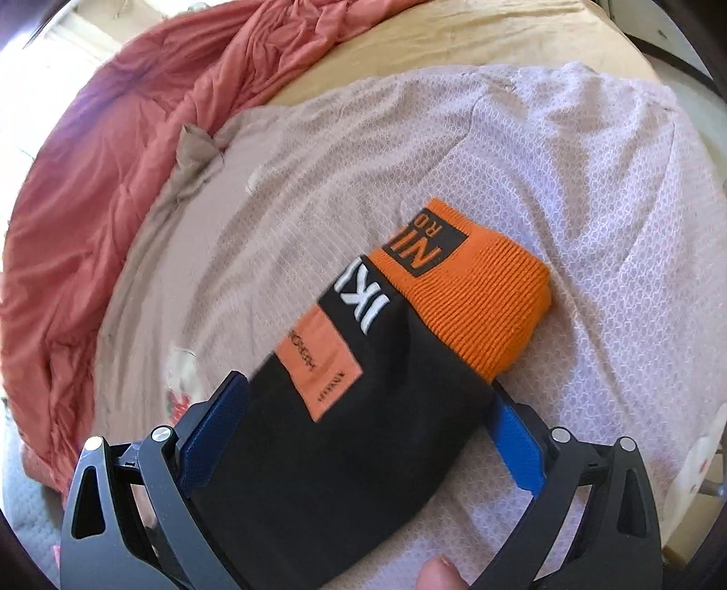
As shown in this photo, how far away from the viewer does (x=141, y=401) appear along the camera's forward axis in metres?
0.26

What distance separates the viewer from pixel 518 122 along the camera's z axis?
4.69 inches

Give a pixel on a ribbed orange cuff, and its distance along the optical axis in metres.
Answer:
[482,300], 0.096 metres

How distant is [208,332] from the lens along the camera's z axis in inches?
7.85

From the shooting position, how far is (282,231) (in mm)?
190

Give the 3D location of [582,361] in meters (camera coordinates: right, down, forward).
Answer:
(0.086, 0.025, 0.081)

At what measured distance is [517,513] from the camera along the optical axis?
74 millimetres

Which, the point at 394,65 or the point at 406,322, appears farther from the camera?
the point at 394,65

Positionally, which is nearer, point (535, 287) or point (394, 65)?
point (535, 287)

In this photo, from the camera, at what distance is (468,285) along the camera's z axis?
0.332 ft

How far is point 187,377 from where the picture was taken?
20.1cm

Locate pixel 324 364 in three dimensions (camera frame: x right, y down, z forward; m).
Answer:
(-0.019, 0.034, 0.138)

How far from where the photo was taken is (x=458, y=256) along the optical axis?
110 millimetres

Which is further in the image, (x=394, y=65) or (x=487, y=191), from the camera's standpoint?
(x=394, y=65)

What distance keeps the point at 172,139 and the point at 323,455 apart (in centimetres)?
48.6

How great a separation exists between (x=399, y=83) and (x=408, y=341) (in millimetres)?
190

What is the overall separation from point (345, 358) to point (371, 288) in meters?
0.04

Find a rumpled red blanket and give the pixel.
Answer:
(91, 204)

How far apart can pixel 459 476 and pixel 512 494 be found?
0.083 ft
